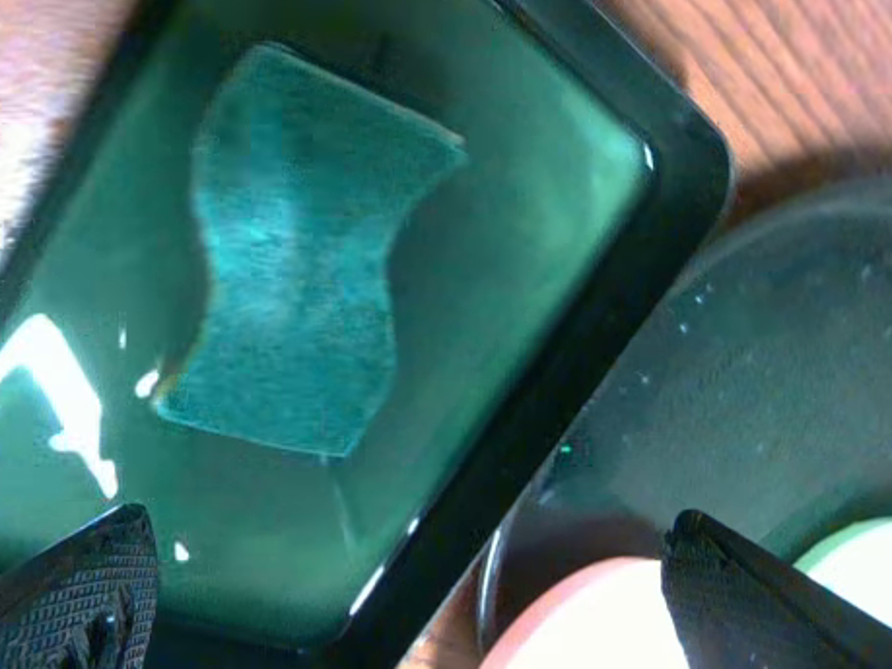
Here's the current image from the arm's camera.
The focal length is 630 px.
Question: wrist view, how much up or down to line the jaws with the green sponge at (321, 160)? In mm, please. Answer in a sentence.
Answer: In the tool frame, the green sponge's up/down displacement from the approach line is 34mm up.

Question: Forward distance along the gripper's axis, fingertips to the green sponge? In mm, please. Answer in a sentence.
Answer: The fingertips would draw level with the green sponge after a forward move of 109mm.

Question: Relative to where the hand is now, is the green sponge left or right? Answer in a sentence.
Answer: For alignment with the green sponge, the direction of travel is left.

